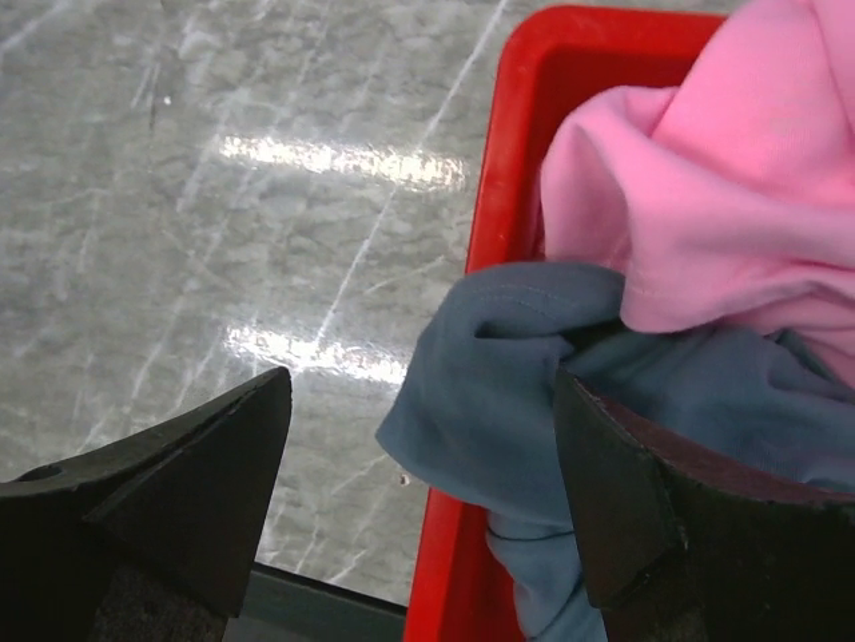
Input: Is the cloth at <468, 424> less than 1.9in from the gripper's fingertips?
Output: yep
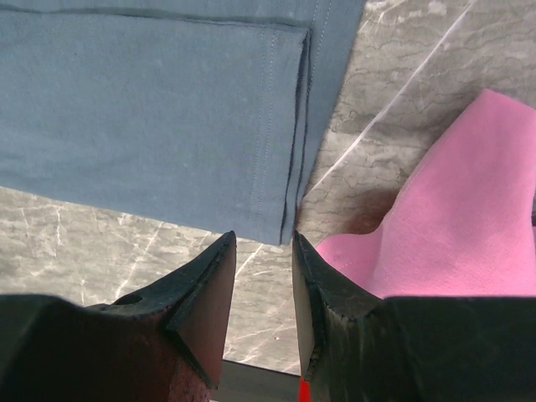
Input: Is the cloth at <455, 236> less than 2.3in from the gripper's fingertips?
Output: nope
